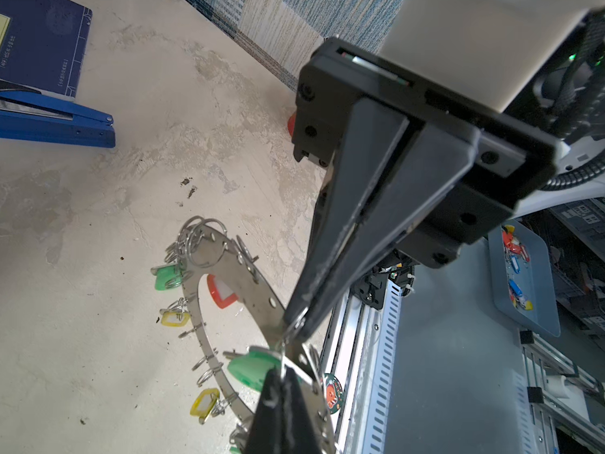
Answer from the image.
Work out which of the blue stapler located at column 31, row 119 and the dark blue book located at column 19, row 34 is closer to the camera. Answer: The blue stapler.
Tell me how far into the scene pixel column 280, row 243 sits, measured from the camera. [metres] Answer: 0.461 m.
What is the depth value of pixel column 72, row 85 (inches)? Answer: 14.4 in.
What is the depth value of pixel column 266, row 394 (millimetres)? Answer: 79 mm.
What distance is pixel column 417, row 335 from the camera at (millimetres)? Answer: 547 mm.
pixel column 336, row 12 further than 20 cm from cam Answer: Yes.
